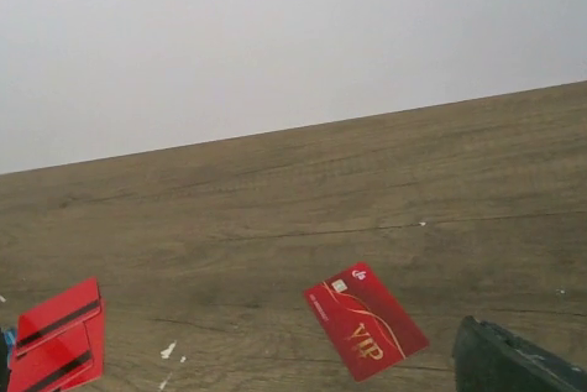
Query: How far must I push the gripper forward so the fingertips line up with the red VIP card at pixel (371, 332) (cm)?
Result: about 18.3 centimetres
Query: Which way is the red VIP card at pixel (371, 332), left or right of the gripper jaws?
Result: right
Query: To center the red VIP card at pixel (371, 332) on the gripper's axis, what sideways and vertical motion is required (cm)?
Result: right 9.8 centimetres / down 16.4 centimetres
